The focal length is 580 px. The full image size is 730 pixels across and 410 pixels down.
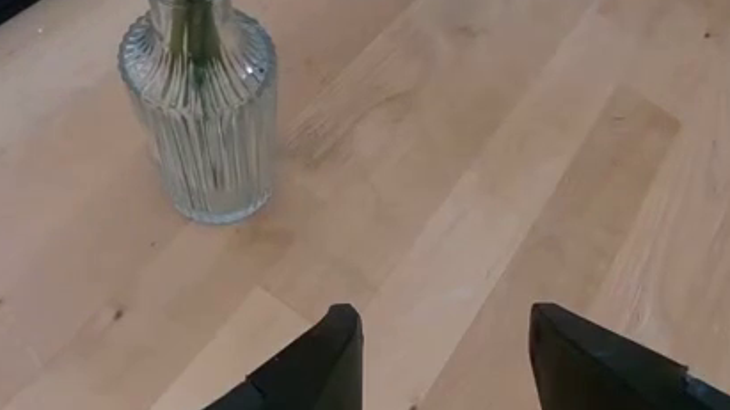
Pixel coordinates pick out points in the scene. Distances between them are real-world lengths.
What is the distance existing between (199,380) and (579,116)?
0.264 meters

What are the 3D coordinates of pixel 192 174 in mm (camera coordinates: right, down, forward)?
(-71, -12, 243)

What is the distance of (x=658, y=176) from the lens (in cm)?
33.9

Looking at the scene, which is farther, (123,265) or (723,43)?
(723,43)

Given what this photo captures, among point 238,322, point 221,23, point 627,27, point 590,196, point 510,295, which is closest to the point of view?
point 221,23

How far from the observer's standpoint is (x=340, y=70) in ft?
1.128

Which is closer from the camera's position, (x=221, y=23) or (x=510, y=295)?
(x=221, y=23)

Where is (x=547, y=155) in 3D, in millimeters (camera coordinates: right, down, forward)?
(107, -29, 334)

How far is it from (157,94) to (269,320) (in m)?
0.111

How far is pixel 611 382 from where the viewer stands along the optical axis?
0.071 metres

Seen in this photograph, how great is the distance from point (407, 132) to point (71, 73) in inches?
7.20

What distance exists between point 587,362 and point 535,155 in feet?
0.883

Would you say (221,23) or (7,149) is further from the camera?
(7,149)

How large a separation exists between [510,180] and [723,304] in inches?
5.28

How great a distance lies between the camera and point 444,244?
29.6 cm

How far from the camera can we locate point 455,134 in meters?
0.332

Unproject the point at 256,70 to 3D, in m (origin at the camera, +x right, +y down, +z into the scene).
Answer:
(-0.041, -0.051, 0.223)

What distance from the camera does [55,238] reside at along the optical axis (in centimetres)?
27.0

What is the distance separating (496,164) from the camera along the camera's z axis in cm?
32.6

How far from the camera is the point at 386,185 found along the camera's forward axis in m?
0.309

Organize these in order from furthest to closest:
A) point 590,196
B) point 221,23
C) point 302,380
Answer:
point 590,196 → point 221,23 → point 302,380

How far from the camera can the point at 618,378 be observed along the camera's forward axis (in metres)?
0.070

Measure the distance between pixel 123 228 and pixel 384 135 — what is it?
0.143 meters
